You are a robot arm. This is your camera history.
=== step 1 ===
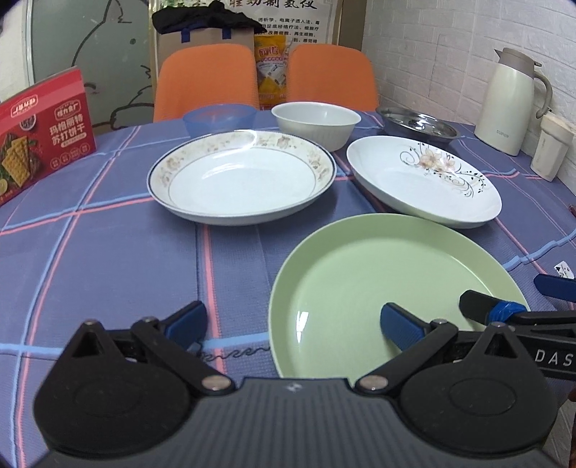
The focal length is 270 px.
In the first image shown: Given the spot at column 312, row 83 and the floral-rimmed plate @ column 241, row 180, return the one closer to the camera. The floral-rimmed plate @ column 241, row 180
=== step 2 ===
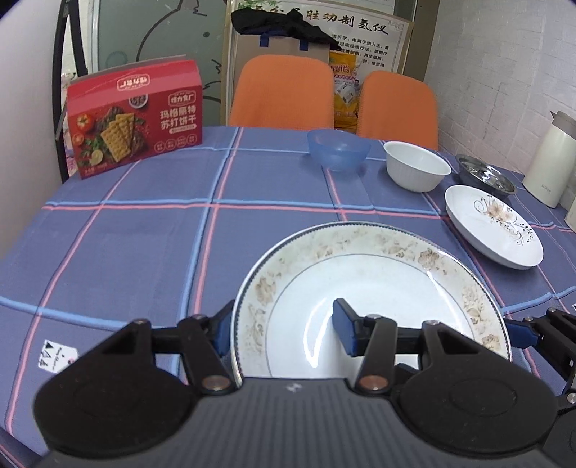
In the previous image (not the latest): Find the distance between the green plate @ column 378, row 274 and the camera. 18.0 centimetres
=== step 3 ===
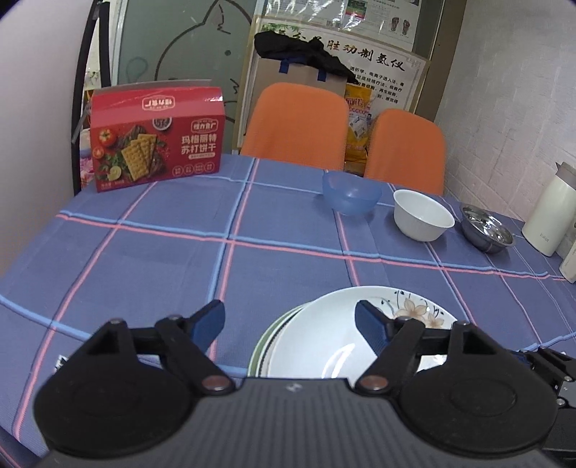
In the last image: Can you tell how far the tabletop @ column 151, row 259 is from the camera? 26.2 centimetres
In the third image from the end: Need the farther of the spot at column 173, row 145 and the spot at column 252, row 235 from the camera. The spot at column 173, row 145
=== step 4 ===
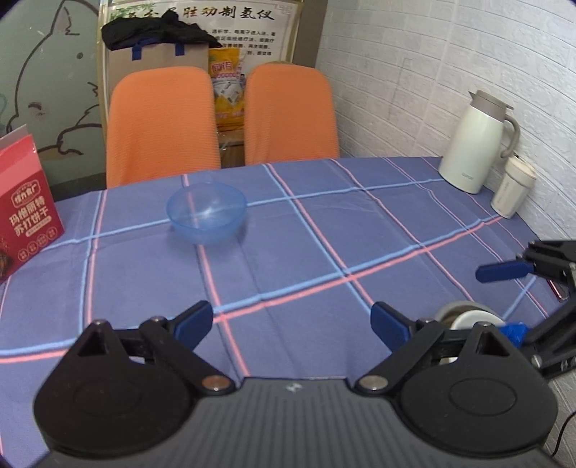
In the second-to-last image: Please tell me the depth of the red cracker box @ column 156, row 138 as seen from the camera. 35.3 centimetres
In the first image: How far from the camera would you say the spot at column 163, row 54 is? 83.4 centimetres
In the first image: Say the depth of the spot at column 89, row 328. 7.1 centimetres
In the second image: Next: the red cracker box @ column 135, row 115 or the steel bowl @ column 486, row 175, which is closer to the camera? The red cracker box
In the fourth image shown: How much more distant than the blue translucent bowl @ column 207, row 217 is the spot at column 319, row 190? 9.3 centimetres
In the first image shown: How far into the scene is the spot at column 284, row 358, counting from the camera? 12.2 centimetres
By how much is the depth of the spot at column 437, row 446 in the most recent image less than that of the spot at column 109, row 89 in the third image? 27.6 centimetres
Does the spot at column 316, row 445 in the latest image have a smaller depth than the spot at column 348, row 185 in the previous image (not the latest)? Yes
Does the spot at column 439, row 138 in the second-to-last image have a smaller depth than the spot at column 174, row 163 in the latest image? No
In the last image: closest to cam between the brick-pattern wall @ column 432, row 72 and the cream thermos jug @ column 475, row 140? The cream thermos jug
